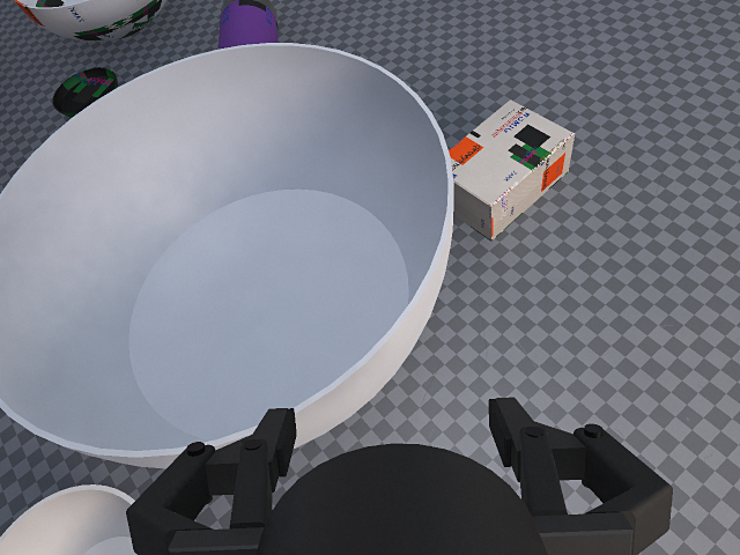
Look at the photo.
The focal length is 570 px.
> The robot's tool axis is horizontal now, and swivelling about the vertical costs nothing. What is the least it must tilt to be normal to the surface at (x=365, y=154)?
21 deg
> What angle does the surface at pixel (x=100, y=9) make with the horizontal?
83 deg
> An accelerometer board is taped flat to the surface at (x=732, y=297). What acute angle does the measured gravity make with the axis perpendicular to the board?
0 deg
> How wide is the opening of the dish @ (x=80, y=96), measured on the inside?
6 centimeters
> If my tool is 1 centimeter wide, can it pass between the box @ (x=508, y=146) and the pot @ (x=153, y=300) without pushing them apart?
Yes
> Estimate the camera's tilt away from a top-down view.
34 deg
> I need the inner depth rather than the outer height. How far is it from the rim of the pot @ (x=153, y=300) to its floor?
10 centimeters
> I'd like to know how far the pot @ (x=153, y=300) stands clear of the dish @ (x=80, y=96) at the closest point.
16 centimeters
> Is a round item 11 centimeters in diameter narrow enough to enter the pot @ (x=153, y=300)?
Yes
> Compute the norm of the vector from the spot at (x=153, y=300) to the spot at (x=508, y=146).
25 centimeters
